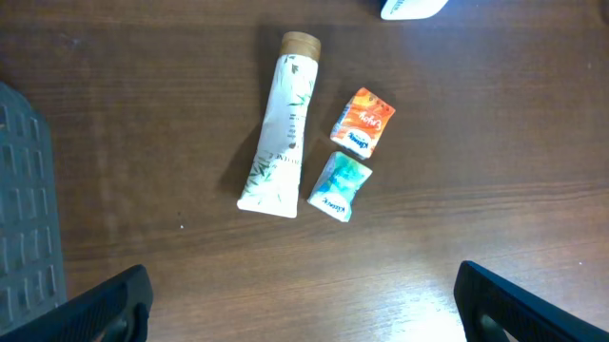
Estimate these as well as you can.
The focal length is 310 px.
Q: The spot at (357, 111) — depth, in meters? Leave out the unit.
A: 0.387
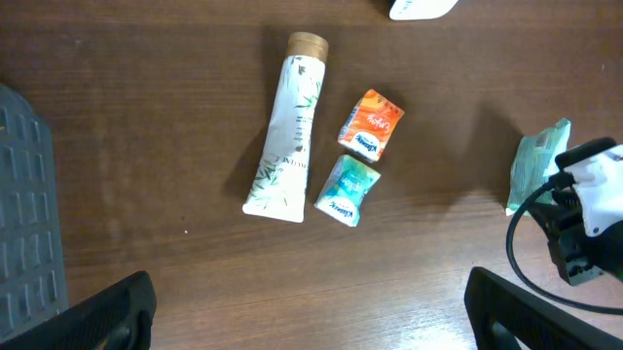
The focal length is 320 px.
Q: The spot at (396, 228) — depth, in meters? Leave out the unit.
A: 0.413
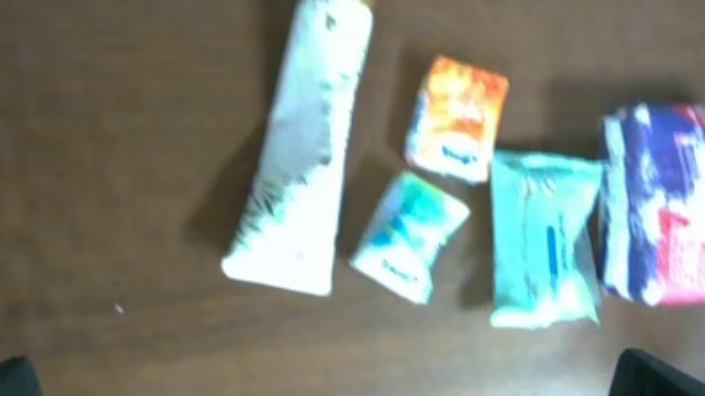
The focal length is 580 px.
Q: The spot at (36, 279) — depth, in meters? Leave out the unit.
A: 0.351
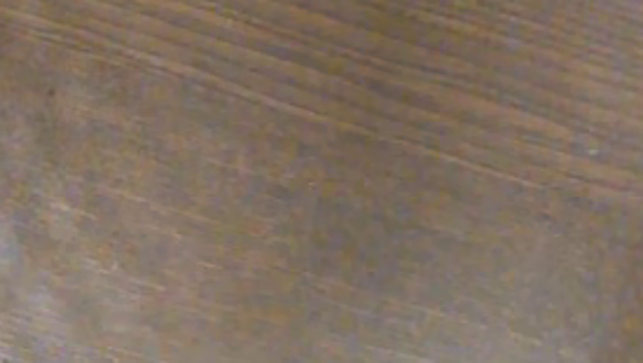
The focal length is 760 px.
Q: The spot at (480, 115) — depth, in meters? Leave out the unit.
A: 0.258
